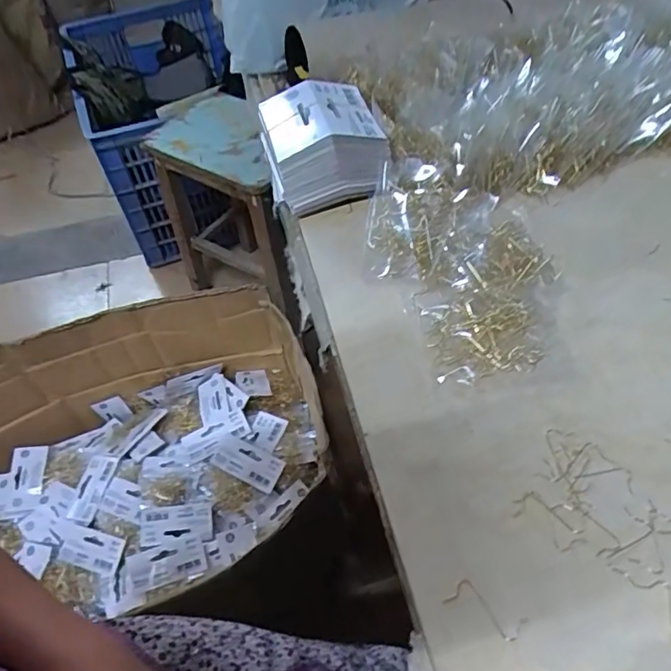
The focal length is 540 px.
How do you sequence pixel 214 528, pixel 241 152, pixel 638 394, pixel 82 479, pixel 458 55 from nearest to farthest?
pixel 638 394 → pixel 458 55 → pixel 214 528 → pixel 82 479 → pixel 241 152

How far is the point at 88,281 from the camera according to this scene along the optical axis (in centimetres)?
154.8

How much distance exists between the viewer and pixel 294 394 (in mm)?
905

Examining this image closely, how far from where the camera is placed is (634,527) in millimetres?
300

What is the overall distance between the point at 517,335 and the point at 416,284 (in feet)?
0.279

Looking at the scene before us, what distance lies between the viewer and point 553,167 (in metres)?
0.480

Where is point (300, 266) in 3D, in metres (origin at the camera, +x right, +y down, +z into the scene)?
(-0.033, -0.064, 0.504)

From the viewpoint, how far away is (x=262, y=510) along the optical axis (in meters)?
0.769

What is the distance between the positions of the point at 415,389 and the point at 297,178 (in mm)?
218

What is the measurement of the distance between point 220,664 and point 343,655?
0.393ft

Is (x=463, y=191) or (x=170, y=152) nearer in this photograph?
(x=463, y=191)

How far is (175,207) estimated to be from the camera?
1375 mm

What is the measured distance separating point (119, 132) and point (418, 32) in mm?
911

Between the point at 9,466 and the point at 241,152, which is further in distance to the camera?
the point at 241,152

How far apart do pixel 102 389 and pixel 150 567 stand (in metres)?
0.318

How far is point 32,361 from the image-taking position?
816mm

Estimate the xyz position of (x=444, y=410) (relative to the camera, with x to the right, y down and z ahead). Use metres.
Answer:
(0.071, 0.049, 0.353)

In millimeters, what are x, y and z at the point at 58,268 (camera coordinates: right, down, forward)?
(-808, -197, 1579)

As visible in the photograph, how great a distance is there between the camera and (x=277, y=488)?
781 millimetres

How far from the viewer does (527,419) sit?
0.348 metres

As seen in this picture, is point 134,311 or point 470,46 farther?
point 134,311

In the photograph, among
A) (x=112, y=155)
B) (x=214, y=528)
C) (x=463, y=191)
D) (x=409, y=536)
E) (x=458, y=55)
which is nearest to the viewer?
(x=409, y=536)

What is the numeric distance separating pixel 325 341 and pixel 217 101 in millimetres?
982
